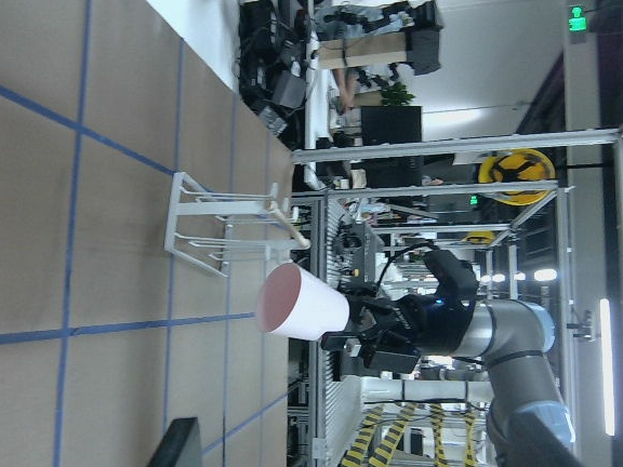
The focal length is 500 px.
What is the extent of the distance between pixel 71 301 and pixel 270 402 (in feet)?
2.698

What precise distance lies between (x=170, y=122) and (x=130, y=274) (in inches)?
10.53

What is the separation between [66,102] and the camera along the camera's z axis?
1.918ft

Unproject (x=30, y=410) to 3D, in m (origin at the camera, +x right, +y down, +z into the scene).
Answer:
(-0.293, 0.185, 0.519)

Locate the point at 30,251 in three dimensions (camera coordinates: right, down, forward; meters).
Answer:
(-0.294, 0.019, 0.526)

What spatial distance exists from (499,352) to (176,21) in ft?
2.649

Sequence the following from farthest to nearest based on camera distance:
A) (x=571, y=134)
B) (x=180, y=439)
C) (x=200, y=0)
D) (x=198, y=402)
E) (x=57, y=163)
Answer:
(x=571, y=134) → (x=200, y=0) → (x=198, y=402) → (x=57, y=163) → (x=180, y=439)

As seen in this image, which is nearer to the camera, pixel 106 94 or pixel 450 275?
pixel 450 275

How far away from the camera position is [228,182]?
1.063 metres

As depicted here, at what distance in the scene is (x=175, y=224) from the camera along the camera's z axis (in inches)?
32.03

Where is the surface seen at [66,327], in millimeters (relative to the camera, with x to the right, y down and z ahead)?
(-282, 108, 575)

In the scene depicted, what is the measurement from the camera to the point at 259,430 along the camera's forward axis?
120.8 centimetres

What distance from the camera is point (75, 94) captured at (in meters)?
0.600

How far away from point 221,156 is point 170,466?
3.108 ft

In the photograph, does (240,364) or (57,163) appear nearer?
(57,163)

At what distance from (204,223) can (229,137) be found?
22.6 cm

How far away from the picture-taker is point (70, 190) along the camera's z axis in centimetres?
58.7

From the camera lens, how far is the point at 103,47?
0.656 metres

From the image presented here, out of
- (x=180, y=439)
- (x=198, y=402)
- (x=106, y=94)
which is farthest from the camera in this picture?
(x=198, y=402)

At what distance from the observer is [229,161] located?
1.066 meters

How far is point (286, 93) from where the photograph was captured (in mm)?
1435

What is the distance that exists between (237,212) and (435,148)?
2.711 feet
